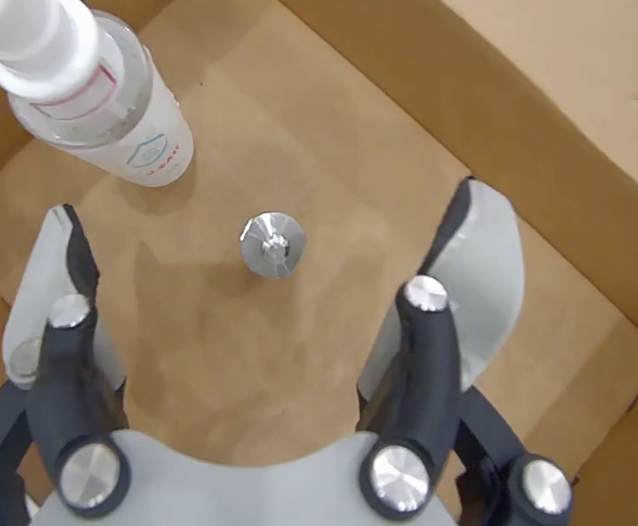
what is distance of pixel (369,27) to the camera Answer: approx. 0.167 metres
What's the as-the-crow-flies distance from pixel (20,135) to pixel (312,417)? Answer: approx. 0.193 metres
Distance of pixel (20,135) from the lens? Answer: approx. 0.172 metres
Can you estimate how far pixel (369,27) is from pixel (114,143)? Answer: approx. 0.122 metres
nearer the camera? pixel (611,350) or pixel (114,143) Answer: pixel (114,143)
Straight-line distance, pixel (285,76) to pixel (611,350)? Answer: approx. 0.211 metres
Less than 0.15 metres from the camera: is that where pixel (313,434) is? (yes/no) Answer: no
